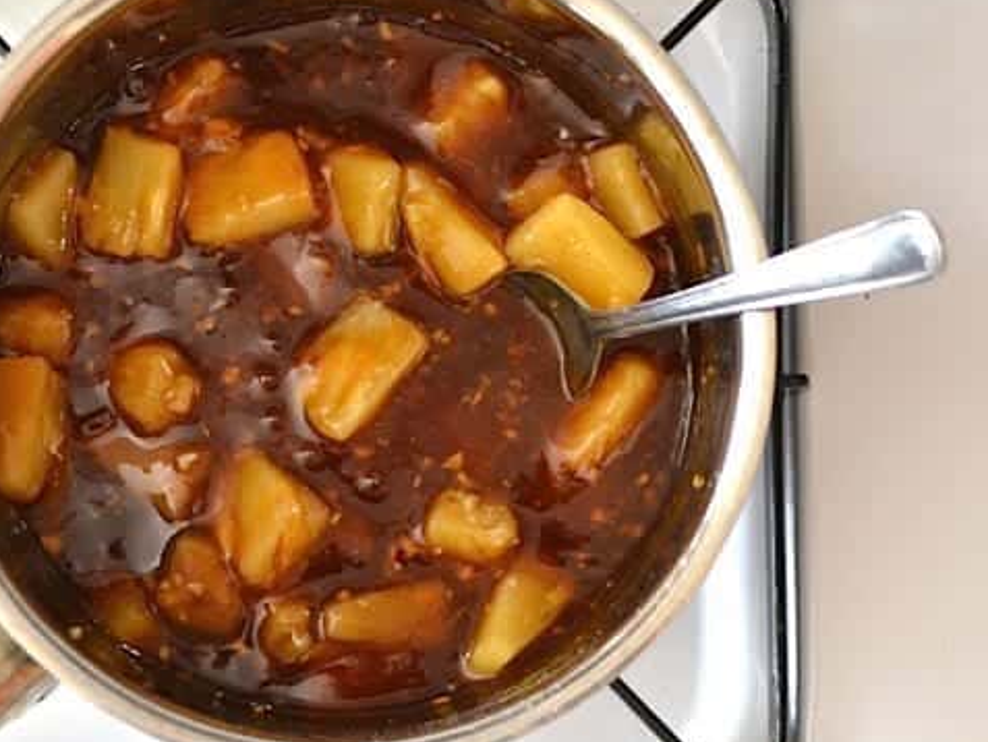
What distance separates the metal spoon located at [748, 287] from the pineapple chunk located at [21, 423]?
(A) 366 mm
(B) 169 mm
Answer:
B
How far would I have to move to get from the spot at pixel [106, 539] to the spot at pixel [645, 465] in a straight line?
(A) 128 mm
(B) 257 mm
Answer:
A
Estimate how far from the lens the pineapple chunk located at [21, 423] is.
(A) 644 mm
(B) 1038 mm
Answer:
A
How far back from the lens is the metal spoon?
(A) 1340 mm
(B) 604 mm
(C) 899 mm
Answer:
B
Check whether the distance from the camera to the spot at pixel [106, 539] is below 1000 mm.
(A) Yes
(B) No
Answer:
A
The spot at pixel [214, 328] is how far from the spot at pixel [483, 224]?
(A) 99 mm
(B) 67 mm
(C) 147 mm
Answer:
B
